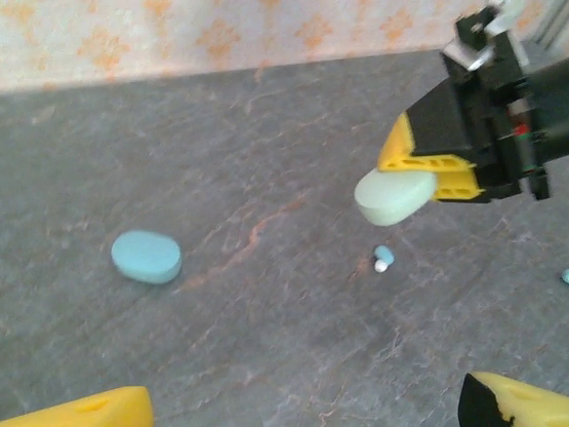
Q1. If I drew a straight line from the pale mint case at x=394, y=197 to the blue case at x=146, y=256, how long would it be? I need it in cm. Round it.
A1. 22

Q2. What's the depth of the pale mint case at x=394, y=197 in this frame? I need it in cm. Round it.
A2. 27

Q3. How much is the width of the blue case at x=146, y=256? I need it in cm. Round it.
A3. 6

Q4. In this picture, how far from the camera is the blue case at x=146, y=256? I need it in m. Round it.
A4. 0.35

